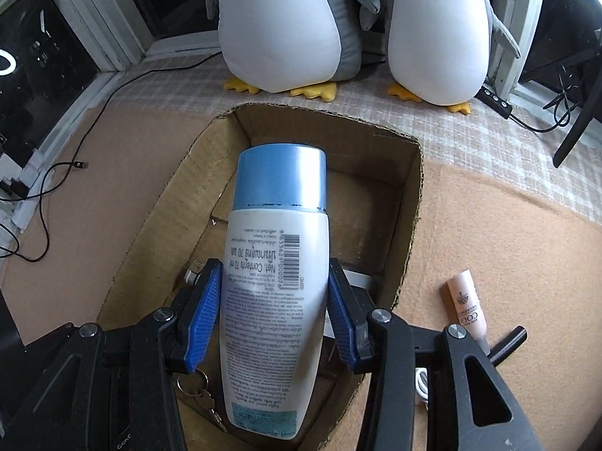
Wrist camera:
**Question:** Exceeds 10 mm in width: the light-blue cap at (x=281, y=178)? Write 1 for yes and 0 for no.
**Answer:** 1

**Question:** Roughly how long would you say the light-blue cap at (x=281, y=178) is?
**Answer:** I make the light-blue cap at (x=281, y=178) about 39 mm.

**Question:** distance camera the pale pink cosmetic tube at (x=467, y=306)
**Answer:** Close to 137 mm.

